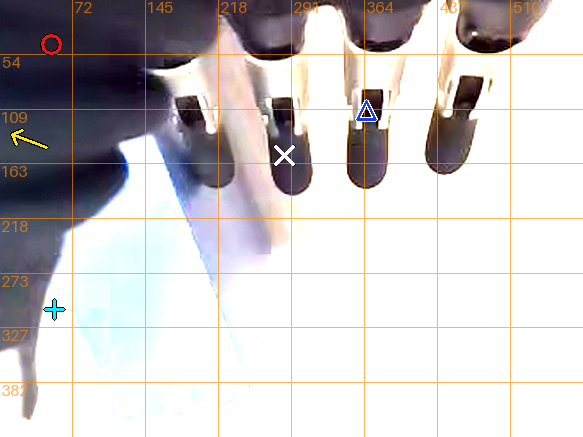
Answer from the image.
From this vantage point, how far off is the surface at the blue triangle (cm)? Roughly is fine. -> 15 cm
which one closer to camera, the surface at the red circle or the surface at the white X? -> The surface at the red circle
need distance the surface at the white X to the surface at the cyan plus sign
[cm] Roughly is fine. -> 22 cm
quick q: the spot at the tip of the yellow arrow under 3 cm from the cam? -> No
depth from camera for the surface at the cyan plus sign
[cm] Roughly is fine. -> 31 cm
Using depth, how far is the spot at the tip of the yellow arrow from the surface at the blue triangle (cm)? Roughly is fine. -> 11 cm
